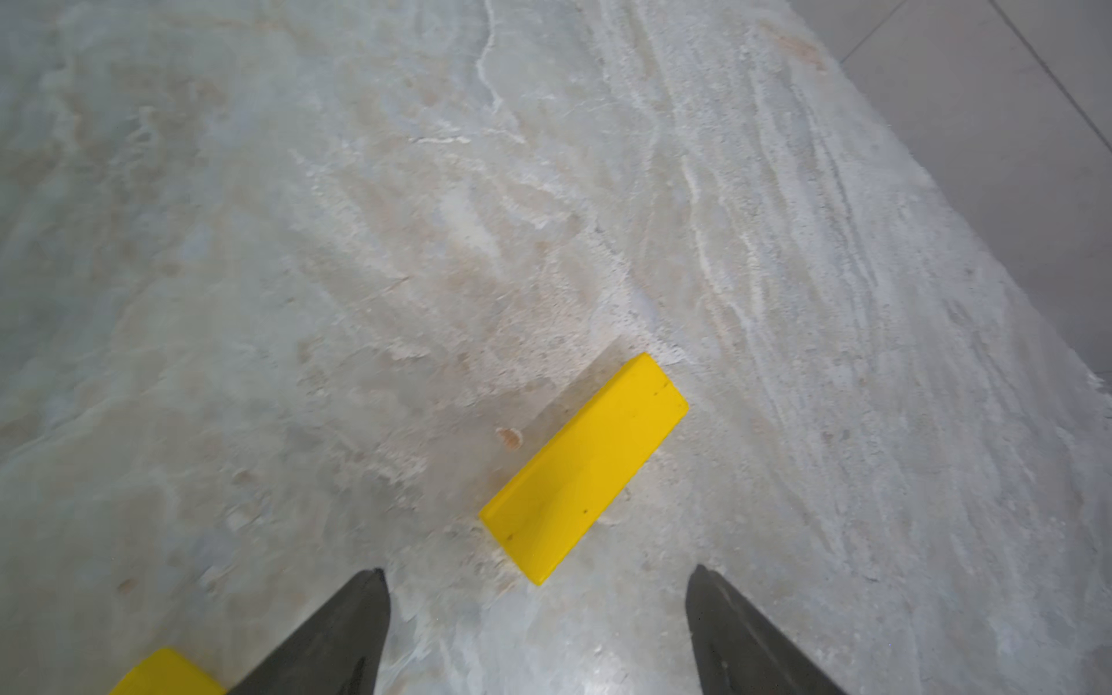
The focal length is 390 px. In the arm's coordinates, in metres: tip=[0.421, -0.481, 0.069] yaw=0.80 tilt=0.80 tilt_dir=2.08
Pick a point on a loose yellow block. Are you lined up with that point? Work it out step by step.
Loose yellow block: pixel (584, 469)
Going straight down, the gripper lands at: (506, 556)
Gap right in the picture ≈ 0.029 m
Gap up in the picture ≈ 0.027 m
Picture right, in the arm's axes = (cos(yaw), sin(yaw)) = (cos(0.80), sin(0.80)) = (0.697, 0.717)
Picture up, in the arm's axes = (-sin(yaw), cos(yaw)) = (-0.717, 0.697)
Move = gap right · picture right + gap up · picture up = 0.029 · (0.697, 0.717) + 0.027 · (-0.717, 0.697) = (0.001, 0.040) m
New position = tip + move = (0.421, -0.481) + (0.001, 0.040) = (0.422, -0.441) m
Distance to move = √(0.001² + 0.040²) = 0.040 m
Lined up (within 0.02 m)? 0.040 ≥ 0.02, so no
